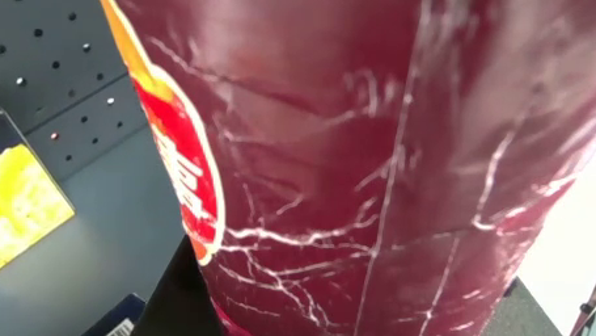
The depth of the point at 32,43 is 27.1 centimeters.
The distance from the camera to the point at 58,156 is 32.1 centimeters.
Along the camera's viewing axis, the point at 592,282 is 43.5 centimeters out.
